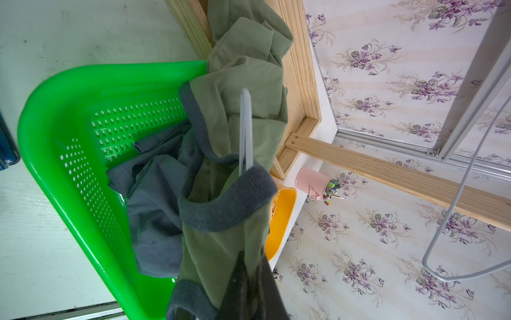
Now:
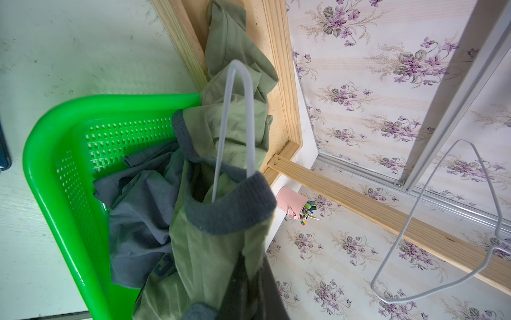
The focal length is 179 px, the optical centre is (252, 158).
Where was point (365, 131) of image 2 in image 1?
[392, 97]
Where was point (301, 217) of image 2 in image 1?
[324, 197]
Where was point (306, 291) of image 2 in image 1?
[334, 272]
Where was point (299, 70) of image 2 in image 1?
[311, 35]
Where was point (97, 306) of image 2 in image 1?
[125, 297]
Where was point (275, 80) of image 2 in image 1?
[290, 39]
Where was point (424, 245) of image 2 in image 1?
[477, 214]
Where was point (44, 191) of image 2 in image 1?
[48, 179]
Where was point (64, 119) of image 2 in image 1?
[56, 95]
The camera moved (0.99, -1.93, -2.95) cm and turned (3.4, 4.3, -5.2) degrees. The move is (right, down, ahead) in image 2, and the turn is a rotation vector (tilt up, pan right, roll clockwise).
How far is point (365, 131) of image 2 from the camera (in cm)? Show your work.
Same point in image 1: (392, 97)
Lens distortion: small
Corrected for the turn = (392, 97) rotated by (-3.4, -4.3, 5.2) degrees = (374, 123)
Disparity in x = 374 - 365 = 9 px, too small to triangulate
Estimated depth ≈ 67.4 cm
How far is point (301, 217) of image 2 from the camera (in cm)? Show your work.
Same point in image 1: (324, 197)
Lens distortion: small
Corrected for the turn = (324, 197) rotated by (-3.4, -4.3, 5.2) degrees = (306, 213)
Disparity in x = 306 - 301 = 5 px, too small to triangulate
Estimated depth ≈ 67.3 cm
